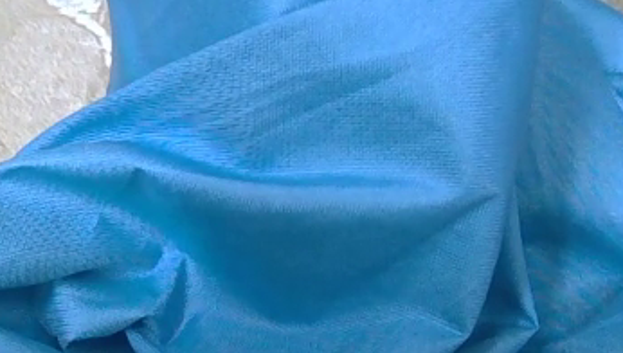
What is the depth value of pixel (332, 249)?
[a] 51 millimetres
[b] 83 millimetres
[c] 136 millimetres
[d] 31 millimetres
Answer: [b] 83 millimetres
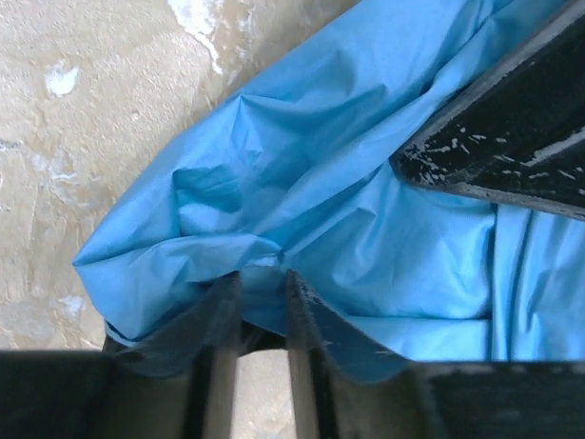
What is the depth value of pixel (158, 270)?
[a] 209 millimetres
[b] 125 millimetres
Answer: [b] 125 millimetres
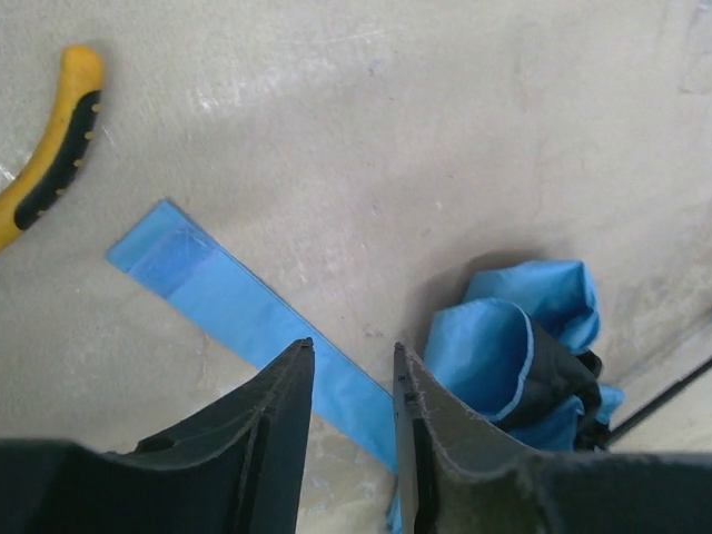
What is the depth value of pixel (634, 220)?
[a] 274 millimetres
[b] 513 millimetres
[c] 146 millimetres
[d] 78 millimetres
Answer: [a] 274 millimetres
